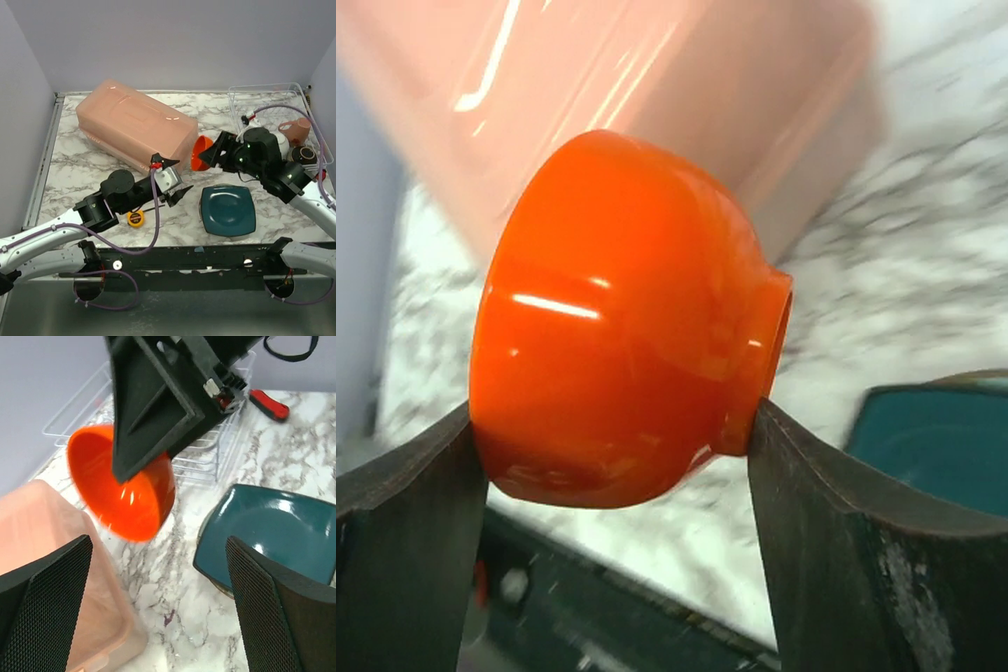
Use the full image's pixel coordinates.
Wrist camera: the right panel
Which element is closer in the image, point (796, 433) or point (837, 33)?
point (796, 433)

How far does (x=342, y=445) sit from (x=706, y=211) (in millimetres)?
776

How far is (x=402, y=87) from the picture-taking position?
0.313 metres

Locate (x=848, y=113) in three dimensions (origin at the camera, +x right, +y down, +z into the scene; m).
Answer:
(0.094, -0.118, 0.295)

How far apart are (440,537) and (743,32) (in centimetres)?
21.0

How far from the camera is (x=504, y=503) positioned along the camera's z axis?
1.801 ft

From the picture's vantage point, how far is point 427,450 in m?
0.102

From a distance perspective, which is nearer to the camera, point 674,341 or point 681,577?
point 674,341

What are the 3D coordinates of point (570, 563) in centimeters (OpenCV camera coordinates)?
(-9.2, 20.7, 49.2)

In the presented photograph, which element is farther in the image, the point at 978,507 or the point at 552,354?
the point at 978,507

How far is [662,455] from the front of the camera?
4.91 inches

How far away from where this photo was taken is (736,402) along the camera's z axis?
0.133 metres

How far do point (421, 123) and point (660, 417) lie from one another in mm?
261

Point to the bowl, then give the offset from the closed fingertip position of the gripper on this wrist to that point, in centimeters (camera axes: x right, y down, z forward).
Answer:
(613, 315), offset (0.2, -2.5, -3.7)

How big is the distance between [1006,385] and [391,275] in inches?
28.76

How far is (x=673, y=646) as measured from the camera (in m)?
0.428

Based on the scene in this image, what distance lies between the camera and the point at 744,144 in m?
0.263

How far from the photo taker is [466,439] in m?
0.116
